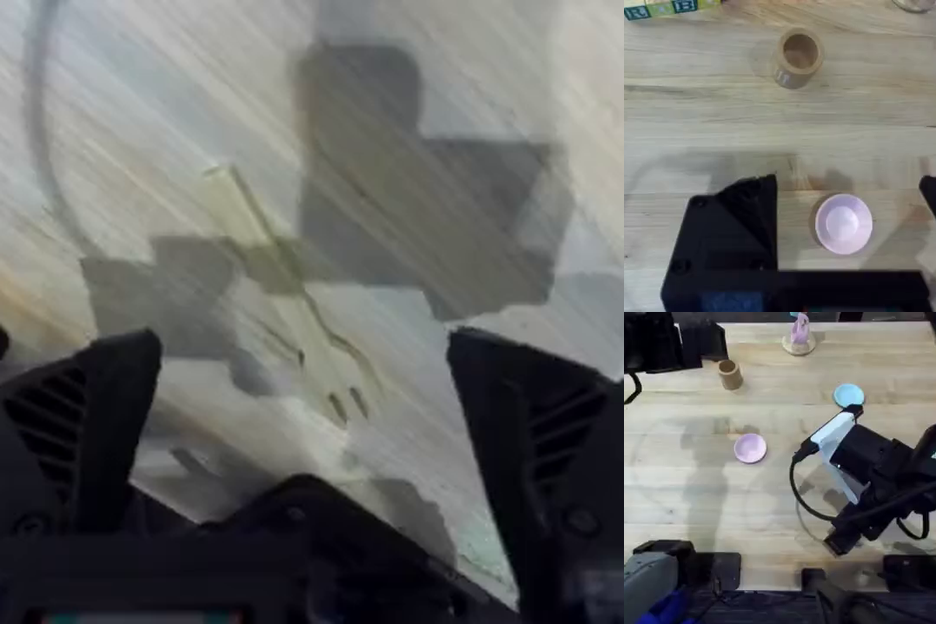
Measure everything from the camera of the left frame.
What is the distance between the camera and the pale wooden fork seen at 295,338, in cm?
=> 22.3 centimetres.
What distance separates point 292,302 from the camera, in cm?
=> 21.6 centimetres.
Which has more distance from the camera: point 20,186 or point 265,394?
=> Point 265,394.
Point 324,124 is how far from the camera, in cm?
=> 18.0 centimetres.
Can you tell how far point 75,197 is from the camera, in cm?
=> 20.0 centimetres.
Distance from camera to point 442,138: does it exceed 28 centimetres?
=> No.
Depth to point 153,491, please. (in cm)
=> 28.7 centimetres.
